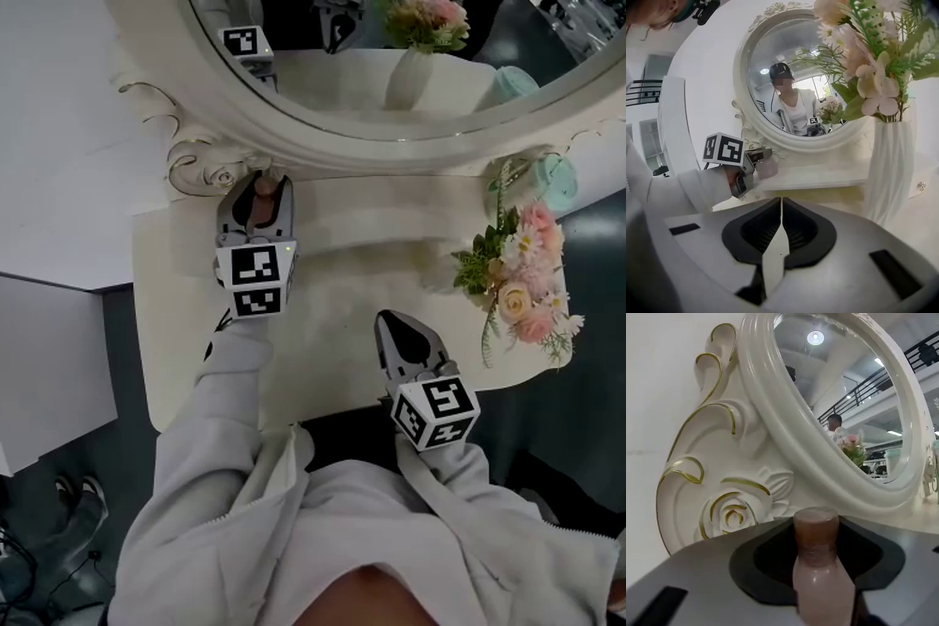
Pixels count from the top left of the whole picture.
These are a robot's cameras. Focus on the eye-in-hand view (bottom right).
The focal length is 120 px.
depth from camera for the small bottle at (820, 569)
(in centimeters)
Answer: 8.1 centimetres
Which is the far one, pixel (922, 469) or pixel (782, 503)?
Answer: Pixel (922, 469)
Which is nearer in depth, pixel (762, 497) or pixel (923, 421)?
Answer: Pixel (762, 497)
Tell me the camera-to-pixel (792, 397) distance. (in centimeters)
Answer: 10.5 centimetres
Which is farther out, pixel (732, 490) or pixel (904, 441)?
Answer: Pixel (904, 441)
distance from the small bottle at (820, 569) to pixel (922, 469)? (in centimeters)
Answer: 33.0 centimetres
